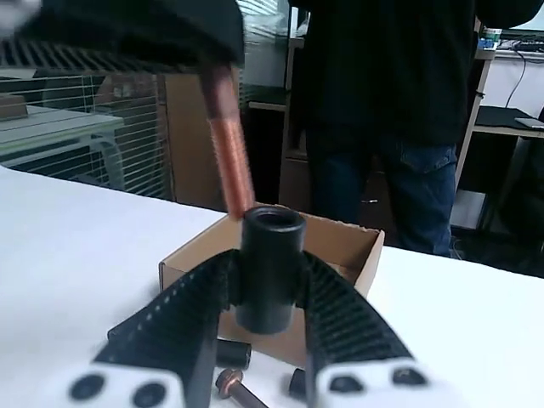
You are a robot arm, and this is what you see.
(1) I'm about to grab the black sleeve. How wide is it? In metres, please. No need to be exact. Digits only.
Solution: 0.02
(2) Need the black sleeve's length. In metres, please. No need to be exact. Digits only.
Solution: 0.04
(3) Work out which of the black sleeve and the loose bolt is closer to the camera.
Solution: black sleeve
